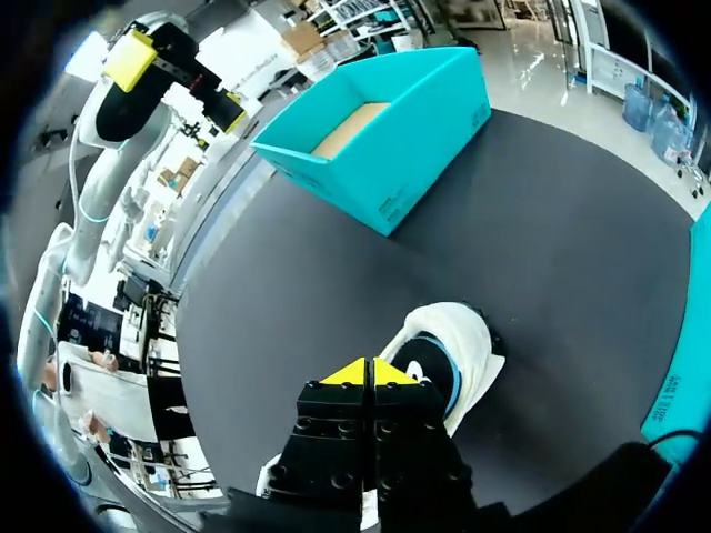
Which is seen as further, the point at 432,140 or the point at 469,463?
the point at 432,140

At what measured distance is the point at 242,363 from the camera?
354mm

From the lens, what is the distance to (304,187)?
41.1 cm

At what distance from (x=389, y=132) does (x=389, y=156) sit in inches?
1.04

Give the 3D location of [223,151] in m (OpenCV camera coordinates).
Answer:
(-1.097, -0.910, 1.312)

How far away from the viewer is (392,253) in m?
0.291

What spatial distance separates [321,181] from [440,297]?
195 millimetres

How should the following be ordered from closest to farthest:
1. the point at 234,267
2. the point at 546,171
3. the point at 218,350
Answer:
the point at 546,171
the point at 218,350
the point at 234,267

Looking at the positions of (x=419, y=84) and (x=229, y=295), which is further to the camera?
(x=229, y=295)

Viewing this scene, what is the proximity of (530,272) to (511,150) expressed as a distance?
0.191 meters

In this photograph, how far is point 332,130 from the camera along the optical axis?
505mm

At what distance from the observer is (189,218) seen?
1094mm

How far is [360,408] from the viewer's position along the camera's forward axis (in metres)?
0.070

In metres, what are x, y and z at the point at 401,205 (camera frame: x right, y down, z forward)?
(0.038, -0.085, 0.283)

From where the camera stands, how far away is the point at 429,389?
80 mm

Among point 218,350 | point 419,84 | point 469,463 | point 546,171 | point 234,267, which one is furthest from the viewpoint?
point 234,267

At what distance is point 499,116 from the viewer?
0.292m

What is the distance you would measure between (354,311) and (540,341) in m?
0.214

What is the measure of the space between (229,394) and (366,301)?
341 mm

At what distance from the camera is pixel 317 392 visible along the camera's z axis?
0.257 feet

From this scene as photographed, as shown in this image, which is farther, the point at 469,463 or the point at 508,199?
the point at 508,199

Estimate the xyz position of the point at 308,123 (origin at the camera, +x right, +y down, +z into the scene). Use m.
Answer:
(-0.148, -0.354, 0.456)

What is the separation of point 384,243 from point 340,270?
7.2cm
